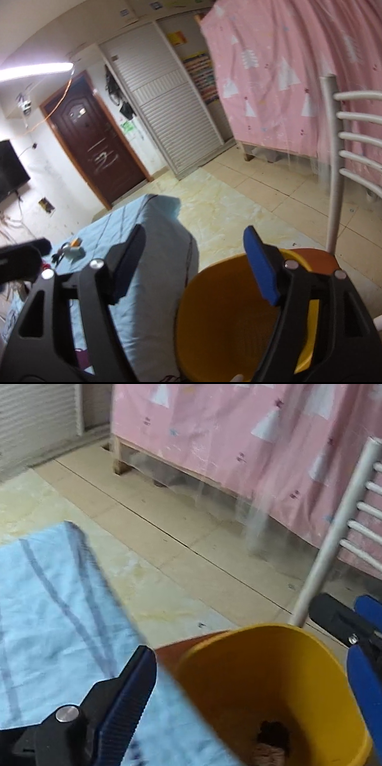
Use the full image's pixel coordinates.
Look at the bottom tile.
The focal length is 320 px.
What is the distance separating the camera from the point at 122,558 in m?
1.378

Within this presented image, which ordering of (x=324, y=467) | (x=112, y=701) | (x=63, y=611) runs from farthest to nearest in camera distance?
(x=324, y=467) → (x=63, y=611) → (x=112, y=701)

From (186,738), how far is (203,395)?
1.358 m

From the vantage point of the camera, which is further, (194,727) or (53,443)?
(53,443)

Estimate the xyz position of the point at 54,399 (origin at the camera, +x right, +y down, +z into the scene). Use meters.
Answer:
(-0.941, -1.111, 1.742)

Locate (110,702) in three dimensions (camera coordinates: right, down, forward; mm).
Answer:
(-24, 36, 84)

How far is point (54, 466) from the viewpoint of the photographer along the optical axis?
6.284 feet

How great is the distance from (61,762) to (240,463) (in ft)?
4.244

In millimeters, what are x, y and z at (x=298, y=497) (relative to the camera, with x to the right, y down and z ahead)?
(397, -292, 1126)

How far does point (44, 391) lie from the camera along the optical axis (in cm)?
164.5

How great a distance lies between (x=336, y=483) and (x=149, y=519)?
901mm

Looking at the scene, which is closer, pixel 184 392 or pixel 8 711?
pixel 8 711

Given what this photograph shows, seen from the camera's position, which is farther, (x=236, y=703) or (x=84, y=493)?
(x=84, y=493)

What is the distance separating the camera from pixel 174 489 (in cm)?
170.4

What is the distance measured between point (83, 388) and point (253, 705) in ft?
7.293

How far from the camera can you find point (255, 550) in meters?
1.395

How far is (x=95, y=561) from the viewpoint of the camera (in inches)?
12.38

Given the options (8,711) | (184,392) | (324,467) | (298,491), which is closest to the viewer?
(8,711)

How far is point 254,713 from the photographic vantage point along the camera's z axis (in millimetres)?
498

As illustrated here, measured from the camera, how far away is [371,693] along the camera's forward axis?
8.4cm

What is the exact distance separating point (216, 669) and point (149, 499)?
4.607ft

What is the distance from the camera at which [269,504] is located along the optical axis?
1.221 meters

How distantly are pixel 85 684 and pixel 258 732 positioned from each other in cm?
36.5
